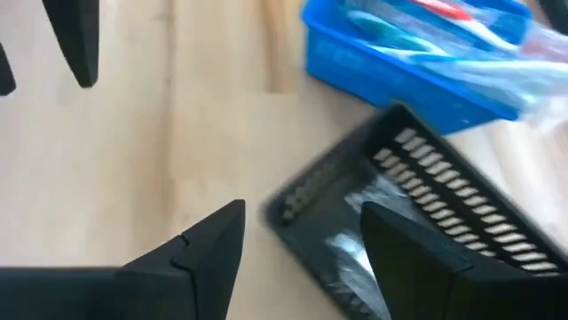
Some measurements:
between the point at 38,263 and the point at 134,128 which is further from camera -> The point at 134,128 is more distant.
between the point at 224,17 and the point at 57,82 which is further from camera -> The point at 224,17 is more distant.
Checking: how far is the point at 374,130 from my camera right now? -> Around 17.7 centimetres.
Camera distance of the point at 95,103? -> Looks like 19.7 centimetres.
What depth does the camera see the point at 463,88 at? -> Close to 18.1 centimetres.
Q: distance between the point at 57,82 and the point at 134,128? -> About 6.5 centimetres, straight-line.
